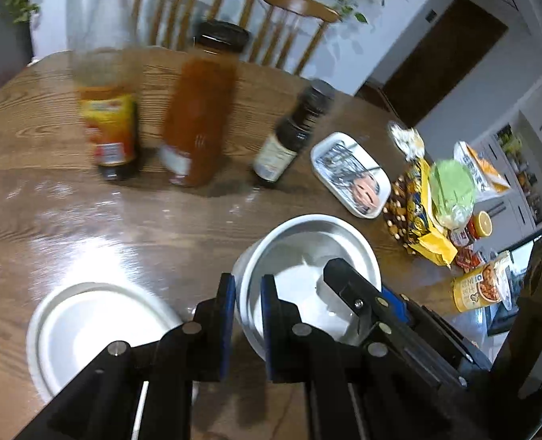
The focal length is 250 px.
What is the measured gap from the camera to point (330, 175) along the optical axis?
37.3 cm

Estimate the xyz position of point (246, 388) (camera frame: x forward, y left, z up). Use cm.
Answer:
(20.9, 2.2, -17.4)

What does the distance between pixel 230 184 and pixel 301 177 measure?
0.115 metres

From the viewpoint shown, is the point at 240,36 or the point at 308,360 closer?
the point at 308,360

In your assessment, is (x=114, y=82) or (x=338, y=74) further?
(x=338, y=74)

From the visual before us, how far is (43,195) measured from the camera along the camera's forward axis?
7.73 inches

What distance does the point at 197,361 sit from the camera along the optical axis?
0.068 m

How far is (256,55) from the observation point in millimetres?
974

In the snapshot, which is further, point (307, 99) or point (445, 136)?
point (445, 136)

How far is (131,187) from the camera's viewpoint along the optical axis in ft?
0.823

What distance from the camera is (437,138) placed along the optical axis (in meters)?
2.229

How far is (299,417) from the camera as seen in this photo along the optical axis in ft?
0.692

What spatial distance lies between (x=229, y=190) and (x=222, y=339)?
0.242 meters

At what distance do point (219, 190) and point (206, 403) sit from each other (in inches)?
9.68

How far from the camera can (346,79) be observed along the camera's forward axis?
1.358 metres

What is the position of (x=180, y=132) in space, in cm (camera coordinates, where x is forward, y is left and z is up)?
(20.0, 8.1, 7.9)

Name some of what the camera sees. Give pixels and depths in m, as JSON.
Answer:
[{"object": "white plate", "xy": [92, 330], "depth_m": 0.145}, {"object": "deep white bowl", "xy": [304, 254], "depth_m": 0.160}]

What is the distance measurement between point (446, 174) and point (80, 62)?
1.705 ft
